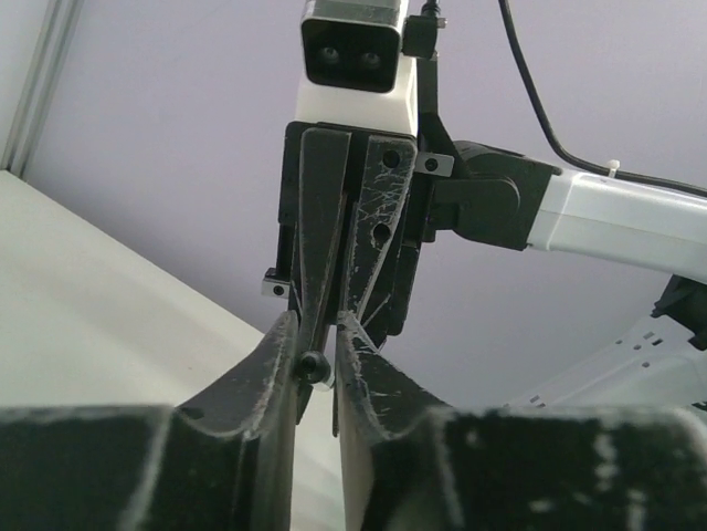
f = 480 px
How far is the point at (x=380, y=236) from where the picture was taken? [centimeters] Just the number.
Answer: 20.8
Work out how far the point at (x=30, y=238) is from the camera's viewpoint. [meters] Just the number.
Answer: 0.599
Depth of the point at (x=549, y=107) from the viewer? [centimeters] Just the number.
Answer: 63.9
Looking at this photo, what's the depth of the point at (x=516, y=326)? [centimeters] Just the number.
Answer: 71.8
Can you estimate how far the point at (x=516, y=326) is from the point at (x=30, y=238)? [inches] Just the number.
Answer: 27.2
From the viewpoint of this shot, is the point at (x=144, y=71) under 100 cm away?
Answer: Yes
